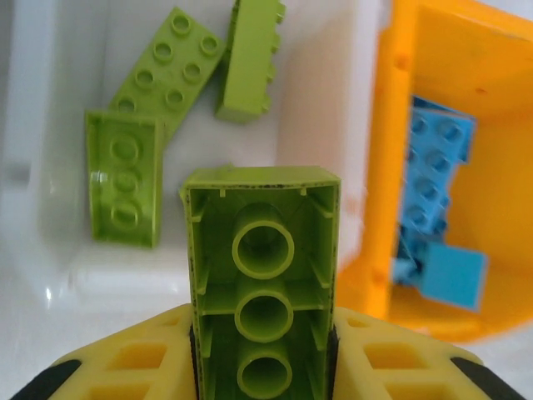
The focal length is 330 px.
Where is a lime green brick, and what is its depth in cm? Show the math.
Position in the image: (184, 53)
Edge pixels: (141, 55), (198, 93)
Apparent size = √((198 - 141)² + (93 - 55)²) = 69 px
Physical size ≈ 3.1 cm
Depth = focal length · physical size / apparent size = 330 · 3.1 / 69 = 14.8 cm
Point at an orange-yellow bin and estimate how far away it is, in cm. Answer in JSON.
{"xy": [458, 53], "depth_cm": 16.4}
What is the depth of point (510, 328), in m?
0.184
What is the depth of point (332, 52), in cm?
13.4
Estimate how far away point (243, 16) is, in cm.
15.4
